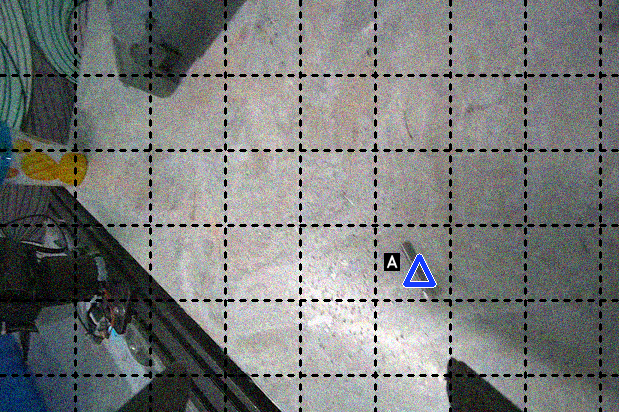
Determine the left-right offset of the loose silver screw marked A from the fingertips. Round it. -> Laterally, the loose silver screw marked A lies away from the gripper tips by 3 in right.
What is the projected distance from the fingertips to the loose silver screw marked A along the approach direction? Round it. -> The approach-axis offset between the TCP and the loose silver screw marked A is 3 in.
